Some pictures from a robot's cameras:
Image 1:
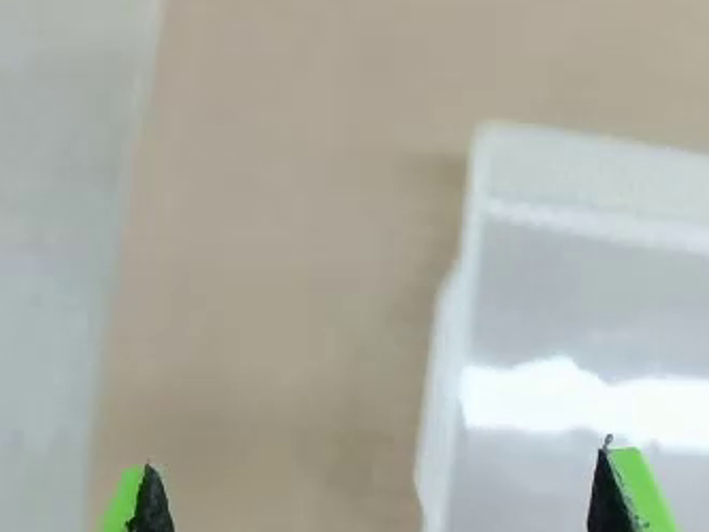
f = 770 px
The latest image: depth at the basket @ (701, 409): 35.6cm.
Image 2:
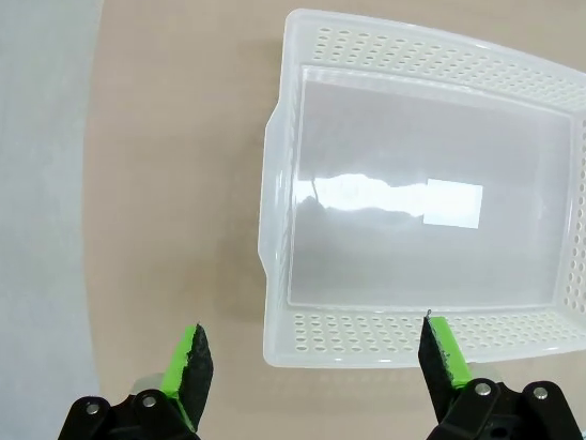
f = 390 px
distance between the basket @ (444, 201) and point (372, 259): 7.5cm.
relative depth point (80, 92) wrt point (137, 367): 70.6cm.
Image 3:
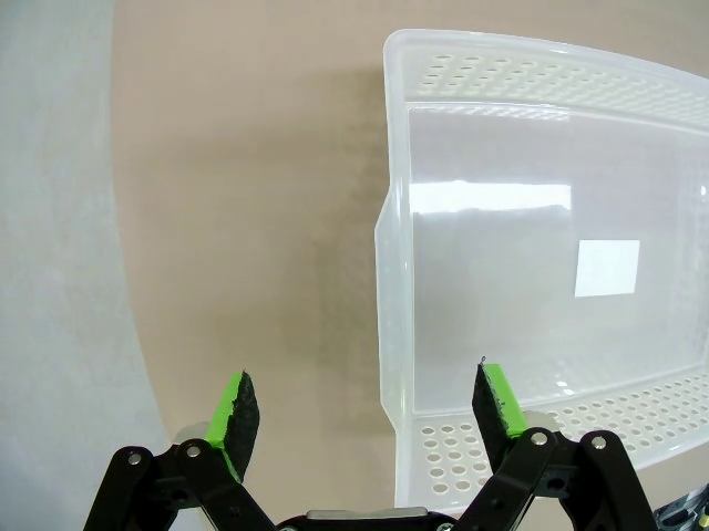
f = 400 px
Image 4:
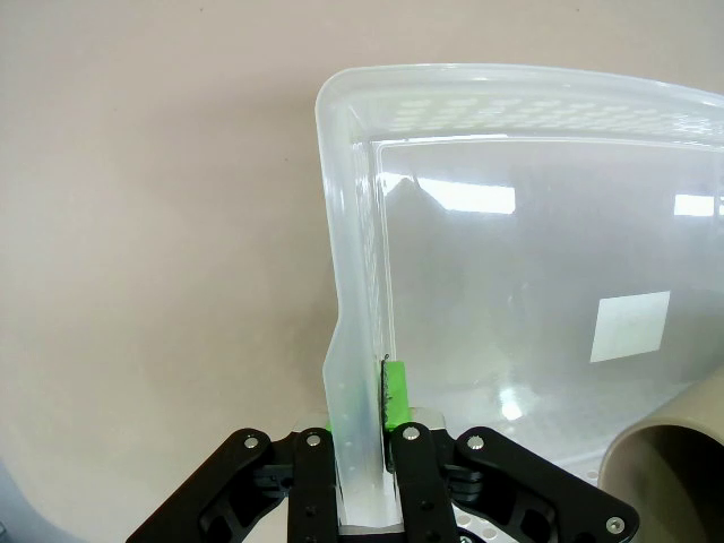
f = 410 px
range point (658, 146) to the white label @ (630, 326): 9.9cm.
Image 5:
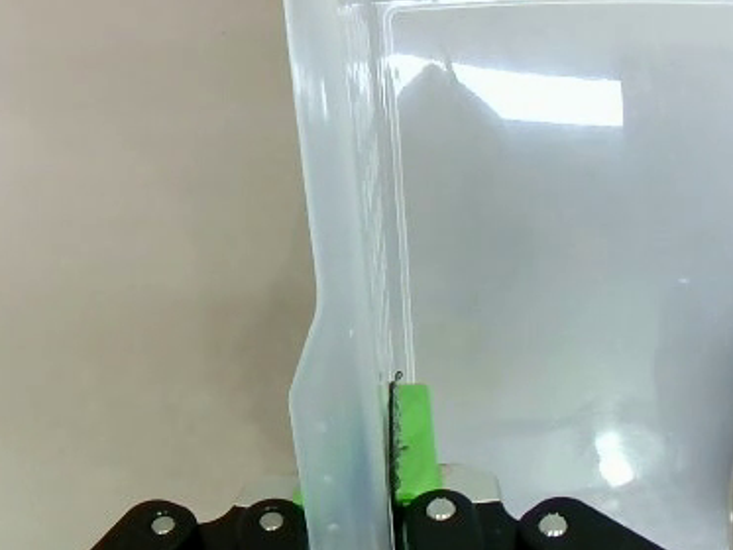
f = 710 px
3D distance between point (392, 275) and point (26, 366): 12.6cm.
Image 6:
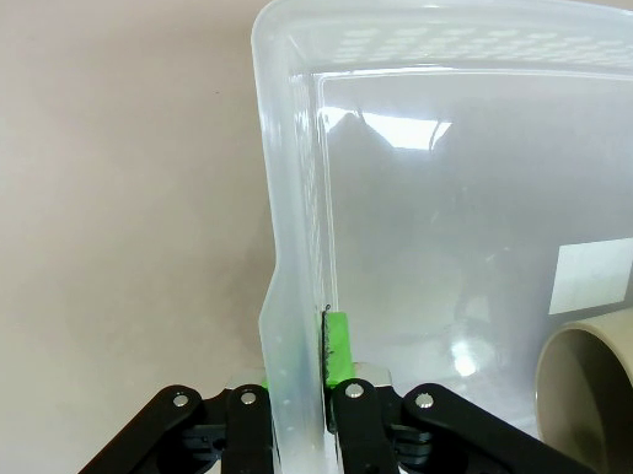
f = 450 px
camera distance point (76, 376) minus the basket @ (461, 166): 5.2cm.
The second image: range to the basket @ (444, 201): 29.5cm.
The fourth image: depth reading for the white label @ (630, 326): 19.3cm.
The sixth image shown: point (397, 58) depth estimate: 15.7cm.
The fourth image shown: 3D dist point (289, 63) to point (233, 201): 7.0cm.
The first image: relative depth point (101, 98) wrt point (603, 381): 83.6cm.
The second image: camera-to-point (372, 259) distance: 29.9cm.
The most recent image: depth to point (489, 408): 22.2cm.
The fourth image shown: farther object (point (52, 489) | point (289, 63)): Point (52, 489).
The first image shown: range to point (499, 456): 35.4cm.
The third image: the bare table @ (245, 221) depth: 21.6cm.
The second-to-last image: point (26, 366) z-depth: 21.7cm.
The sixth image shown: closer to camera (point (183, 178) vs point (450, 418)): Point (450, 418).
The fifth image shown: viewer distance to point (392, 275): 18.9cm.
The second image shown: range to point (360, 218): 29.5cm.
